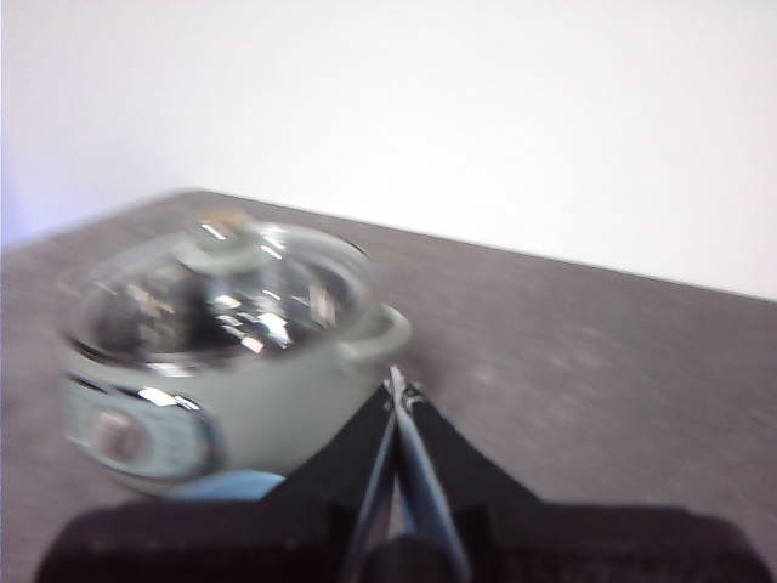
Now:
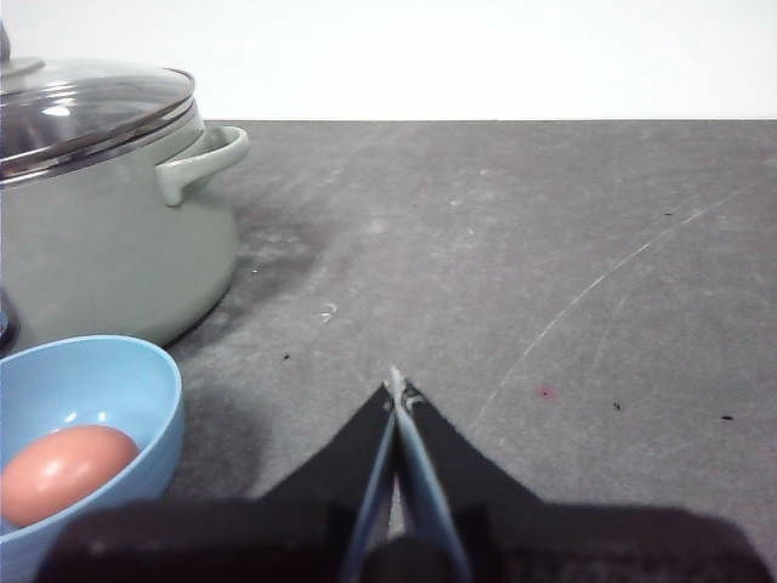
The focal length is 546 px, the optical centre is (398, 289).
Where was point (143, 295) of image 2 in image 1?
[310, 440]
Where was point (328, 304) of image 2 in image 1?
hidden
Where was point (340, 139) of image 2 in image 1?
[460, 261]
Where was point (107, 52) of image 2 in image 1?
[276, 150]
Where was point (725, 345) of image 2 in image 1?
out of view
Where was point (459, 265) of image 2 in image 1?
[557, 435]
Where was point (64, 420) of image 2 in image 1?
hidden
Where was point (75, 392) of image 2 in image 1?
hidden
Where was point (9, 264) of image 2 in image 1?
[232, 416]
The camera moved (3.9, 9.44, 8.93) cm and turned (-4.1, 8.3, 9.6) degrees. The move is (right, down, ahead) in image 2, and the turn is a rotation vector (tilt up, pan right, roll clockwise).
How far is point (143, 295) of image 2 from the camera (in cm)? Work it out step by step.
Same point in image 1: (310, 440)
Lens distortion: small
With the camera's turn undone = (310, 440) rotated by (4.1, -8.3, -9.6) degrees = (253, 422)
Disparity in y = 422 - 295 = 127 px
Pixels from centre = 422 - 289 = 133 px
Depth = (focal length * move down - pixels from centre * move ahead) / disparity = (546 * 9.44 - 133 * 8.93) / 127 = (5154.24 - 1187.69) / 127 = 3966.55 / 127 = 31.2 cm
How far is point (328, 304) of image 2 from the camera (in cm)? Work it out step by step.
Same point in image 1: hidden, so can't triangulate
Depth by eye: about 39.7 cm
